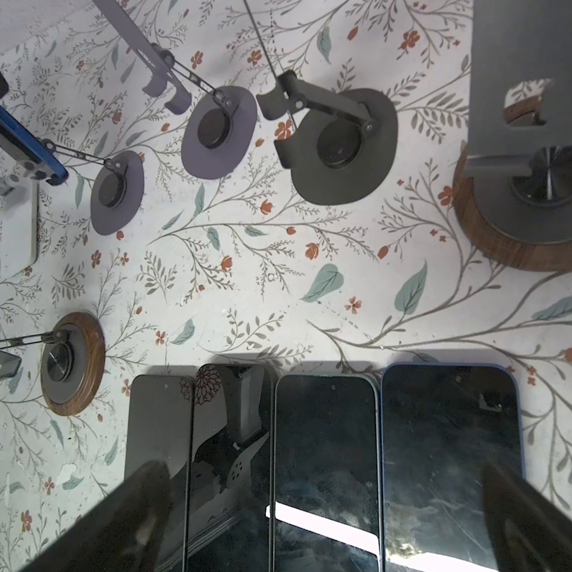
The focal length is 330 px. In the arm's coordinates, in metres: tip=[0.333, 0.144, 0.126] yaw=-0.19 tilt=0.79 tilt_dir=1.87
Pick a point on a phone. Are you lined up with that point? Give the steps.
Phone: pixel (325, 505)
Where the gripper would land if lowered straight down: (407, 429)
Error right in the picture ≈ -0.052 m
Error up in the picture ≈ -0.045 m
Picture right, in the arm's axes = (cos(yaw), sin(yaw)) = (cos(-0.19), sin(-0.19)) = (0.982, -0.189)
Picture up, in the arm's axes = (-sin(yaw), cos(yaw)) = (0.189, 0.982)
Move = error right · picture right + error up · picture up = -0.052 · (0.982, -0.189) + (-0.045) · (0.189, 0.982) = (-0.060, -0.034) m
New position = tip + move = (0.333, 0.144) + (-0.060, -0.034) = (0.273, 0.110) m
Distance to move = √((-0.060)² + (-0.034)²) = 0.069 m
Lined up (within 0.02 m)? 0.069 ≥ 0.02, so no
